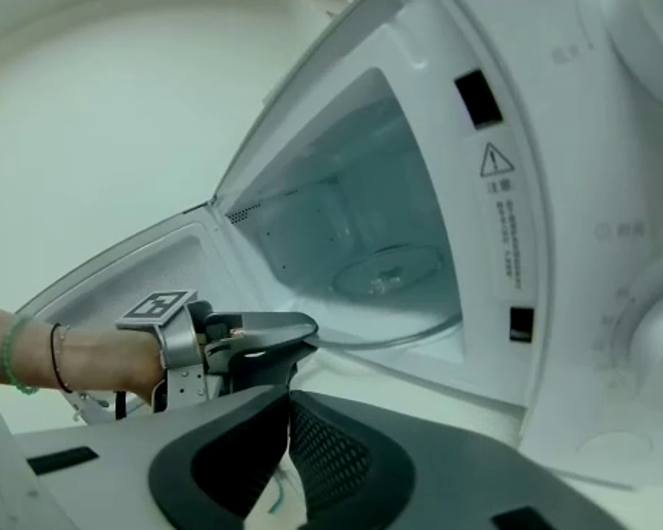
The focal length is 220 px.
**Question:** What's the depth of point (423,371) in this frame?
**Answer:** It's roughly 0.159 m from the lens.

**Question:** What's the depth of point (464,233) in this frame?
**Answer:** It's roughly 0.099 m from the lens.

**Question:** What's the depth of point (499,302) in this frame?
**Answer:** It's roughly 0.098 m from the lens.

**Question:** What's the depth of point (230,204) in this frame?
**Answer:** It's roughly 0.270 m from the lens.

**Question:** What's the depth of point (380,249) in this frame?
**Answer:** It's roughly 0.454 m from the lens.

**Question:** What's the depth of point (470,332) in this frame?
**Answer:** It's roughly 0.118 m from the lens.

